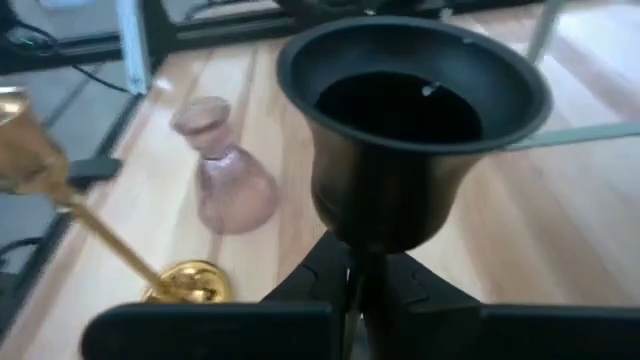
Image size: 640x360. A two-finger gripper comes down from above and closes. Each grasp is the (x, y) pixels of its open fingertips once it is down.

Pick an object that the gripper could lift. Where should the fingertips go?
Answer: [[169, 170], [261, 130]]

